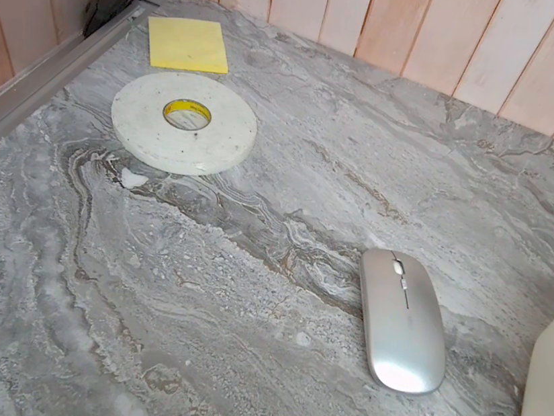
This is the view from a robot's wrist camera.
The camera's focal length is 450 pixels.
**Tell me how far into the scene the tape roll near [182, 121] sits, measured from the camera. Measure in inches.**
It's about 15.8 inches away.

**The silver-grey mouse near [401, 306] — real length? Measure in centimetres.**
It comes to about 9.8 centimetres.

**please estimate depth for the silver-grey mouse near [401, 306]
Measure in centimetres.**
I'd say 30.7 centimetres.

